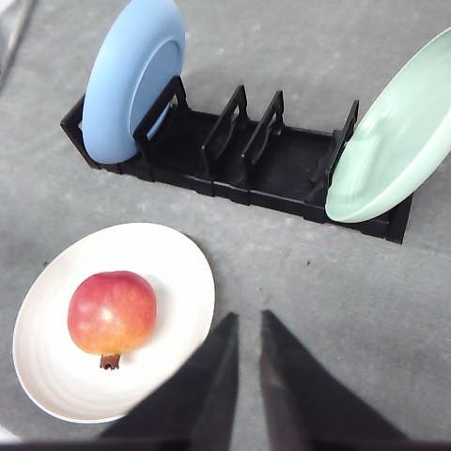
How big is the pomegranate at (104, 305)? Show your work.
Real size ≈ 7.7 cm
Opposite edges: (81, 283), (143, 344)
Size in pixels = √((143 - 81)² + (344 - 283)²) = 87 px
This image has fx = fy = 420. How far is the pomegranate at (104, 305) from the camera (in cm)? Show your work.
Depth = focal length · real size / size in pixels = 420 · 7.7 / 87 = 37.2 cm
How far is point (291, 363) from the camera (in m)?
0.092
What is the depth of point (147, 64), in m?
0.427
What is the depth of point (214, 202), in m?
0.500
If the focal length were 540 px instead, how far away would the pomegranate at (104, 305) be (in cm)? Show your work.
Depth = focal length · real size / size in pixels = 540 · 7.7 / 87 = 47.8 cm
